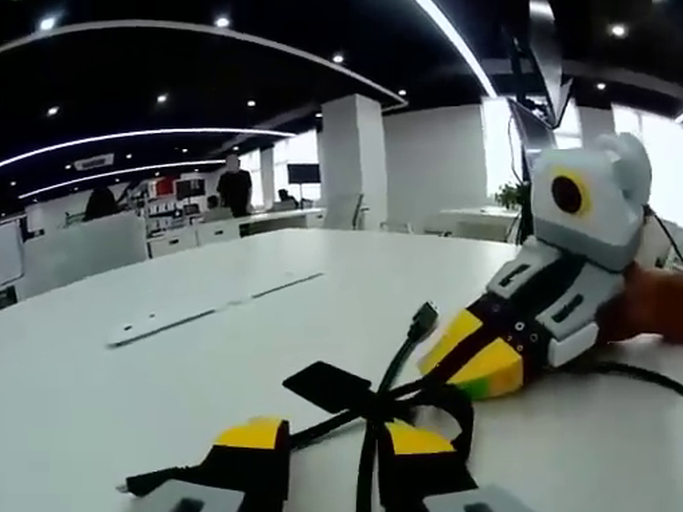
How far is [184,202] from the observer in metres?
4.793

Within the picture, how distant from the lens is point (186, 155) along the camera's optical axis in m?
5.474

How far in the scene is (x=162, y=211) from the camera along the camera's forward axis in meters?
4.656

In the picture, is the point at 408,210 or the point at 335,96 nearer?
the point at 335,96

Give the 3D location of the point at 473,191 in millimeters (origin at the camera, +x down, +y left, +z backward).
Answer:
(-1121, -2217, -4326)

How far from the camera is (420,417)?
127 mm

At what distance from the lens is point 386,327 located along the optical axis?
9.27 inches

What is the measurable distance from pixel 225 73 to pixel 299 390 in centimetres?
408.9

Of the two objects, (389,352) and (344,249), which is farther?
(344,249)

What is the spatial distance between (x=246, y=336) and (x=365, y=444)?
0.501ft

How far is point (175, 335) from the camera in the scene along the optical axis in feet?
0.749

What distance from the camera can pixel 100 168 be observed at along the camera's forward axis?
4.454 metres

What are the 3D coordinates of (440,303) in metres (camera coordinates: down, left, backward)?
(0.047, -0.104, -0.281)

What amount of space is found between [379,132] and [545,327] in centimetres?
490.9

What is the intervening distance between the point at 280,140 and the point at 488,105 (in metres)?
4.082

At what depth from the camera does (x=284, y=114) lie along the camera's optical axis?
194.74 inches

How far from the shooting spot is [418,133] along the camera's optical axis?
476.5 centimetres

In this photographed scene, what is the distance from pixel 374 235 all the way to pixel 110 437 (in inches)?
28.85

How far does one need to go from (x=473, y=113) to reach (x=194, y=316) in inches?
203.01

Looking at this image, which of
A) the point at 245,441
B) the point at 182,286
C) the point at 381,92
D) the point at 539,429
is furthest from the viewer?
the point at 381,92

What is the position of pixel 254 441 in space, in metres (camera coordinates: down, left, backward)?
(0.063, 0.030, -0.079)

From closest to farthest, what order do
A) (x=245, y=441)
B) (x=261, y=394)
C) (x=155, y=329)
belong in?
(x=245, y=441) < (x=261, y=394) < (x=155, y=329)

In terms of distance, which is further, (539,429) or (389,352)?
(389,352)
